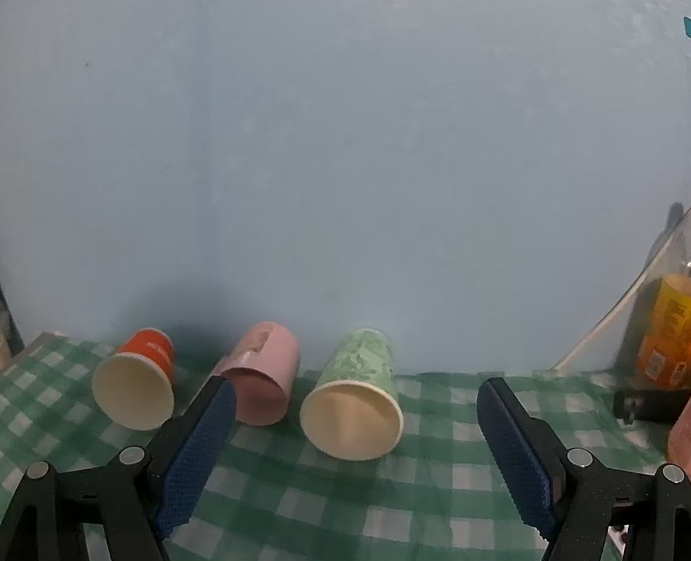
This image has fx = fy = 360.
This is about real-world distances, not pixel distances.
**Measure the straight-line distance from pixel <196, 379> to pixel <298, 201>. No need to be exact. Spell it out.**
Two hundred thirty-nine millimetres.

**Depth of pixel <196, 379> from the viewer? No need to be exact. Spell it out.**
Three hundred ninety-nine millimetres.

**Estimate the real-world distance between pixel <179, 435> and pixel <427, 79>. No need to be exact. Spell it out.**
Three hundred thirty-four millimetres.

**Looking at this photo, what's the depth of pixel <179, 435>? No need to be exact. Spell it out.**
Eighty millimetres.

